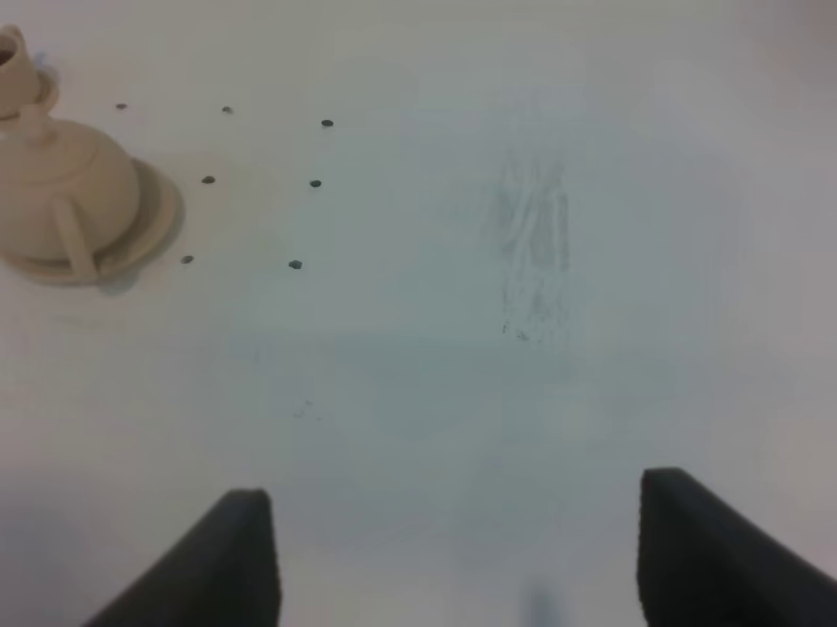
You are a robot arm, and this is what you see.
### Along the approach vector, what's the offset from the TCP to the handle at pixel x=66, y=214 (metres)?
About 0.324 metres, forward only.

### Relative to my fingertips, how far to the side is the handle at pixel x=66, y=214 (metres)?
Estimate: 0.194 metres to the left.

